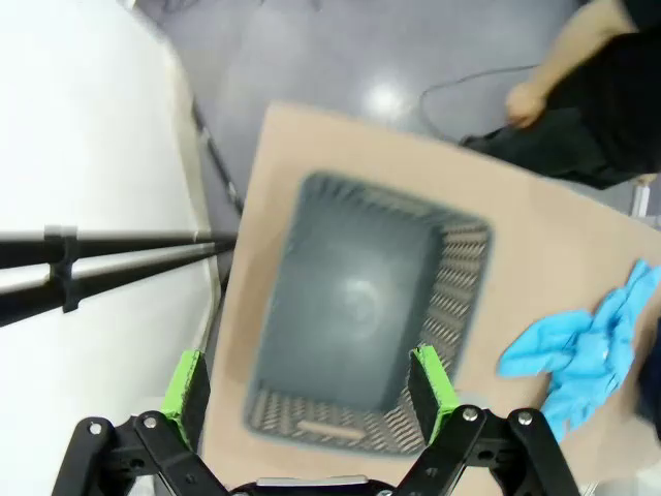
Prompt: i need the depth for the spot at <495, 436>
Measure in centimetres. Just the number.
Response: 9.1

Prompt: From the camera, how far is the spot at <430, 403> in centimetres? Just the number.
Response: 11.5

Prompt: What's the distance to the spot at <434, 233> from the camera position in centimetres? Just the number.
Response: 50.7

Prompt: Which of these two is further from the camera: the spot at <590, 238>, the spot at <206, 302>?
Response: spot at <206, 302>

